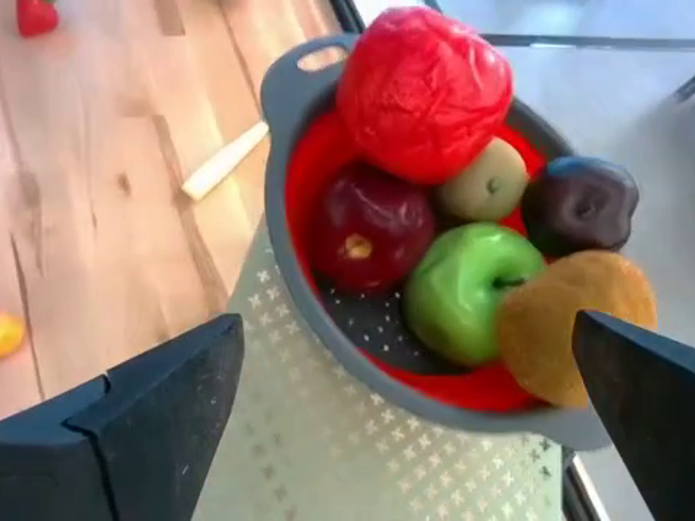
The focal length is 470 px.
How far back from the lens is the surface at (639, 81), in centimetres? About 238.7 cm
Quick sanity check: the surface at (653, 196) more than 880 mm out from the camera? Yes
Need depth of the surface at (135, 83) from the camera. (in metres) About 0.452 m
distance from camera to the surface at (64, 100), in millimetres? About 423 mm
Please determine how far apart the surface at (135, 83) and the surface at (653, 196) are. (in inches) About 88.5 in
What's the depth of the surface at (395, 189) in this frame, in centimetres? About 22.3 cm
